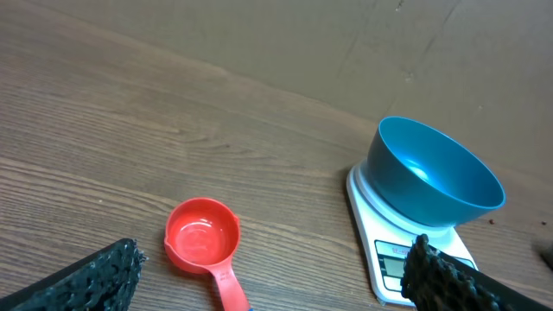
### Tell me the name of whichever is farther from the gripper's fingertips, the white scale at 385,256 or the blue bowl at 436,171. Answer in JSON.
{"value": "blue bowl"}

### in the photo, which way should the gripper shift sideways to get in line with the red scoop at 205,237? Answer in JSON.
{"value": "left"}

### In image coordinates, must the blue bowl at 436,171 move up or down to reach the red scoop at 205,237? Answer in JSON.
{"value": "down"}

### If the robot picked up the red scoop at 205,237 and carried it to the blue bowl at 436,171, would that object end up farther from the camera or closer to it than where it started? Answer in JSON.
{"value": "farther"}

